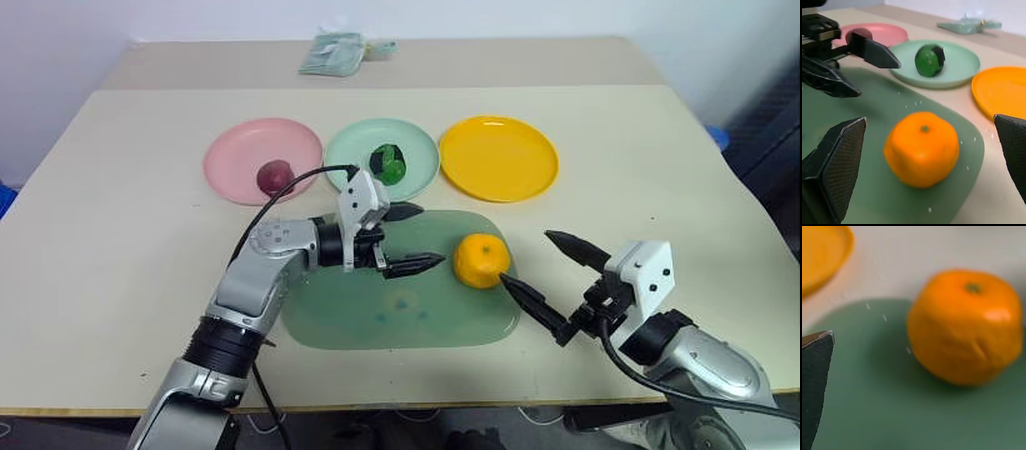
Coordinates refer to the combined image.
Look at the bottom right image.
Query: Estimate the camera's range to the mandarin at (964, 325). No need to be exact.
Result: Approximately 15 cm
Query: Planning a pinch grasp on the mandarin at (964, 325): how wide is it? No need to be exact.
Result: Approximately 7 cm
